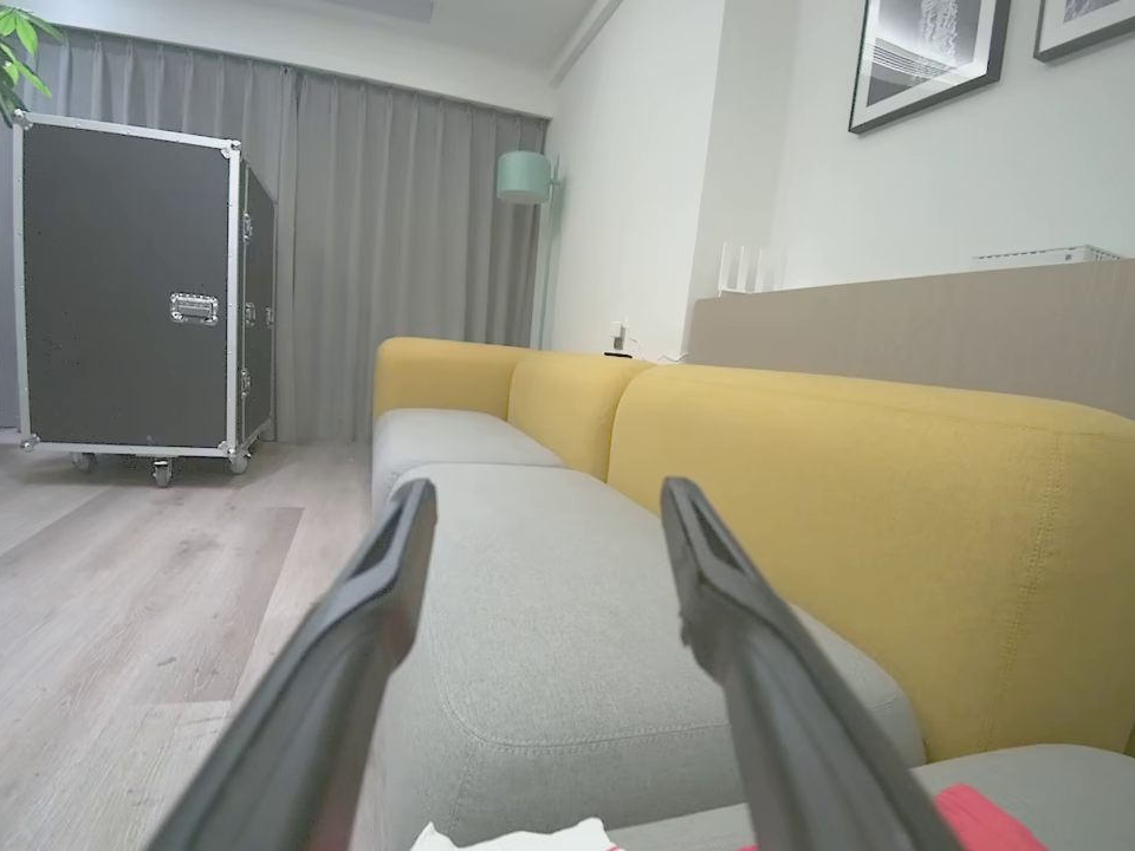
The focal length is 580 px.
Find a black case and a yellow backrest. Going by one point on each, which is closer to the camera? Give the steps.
Black case: at (142, 202), depth ≈ 200.7 cm
Yellow backrest: at (961, 518), depth ≈ 66.4 cm
Compare the depths: 66.4 < 200.7
Closer: yellow backrest
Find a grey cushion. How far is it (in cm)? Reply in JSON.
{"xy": [551, 710], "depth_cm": 53.9}
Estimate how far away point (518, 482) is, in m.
1.343
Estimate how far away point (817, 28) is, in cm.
171.5
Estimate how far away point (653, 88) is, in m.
2.154
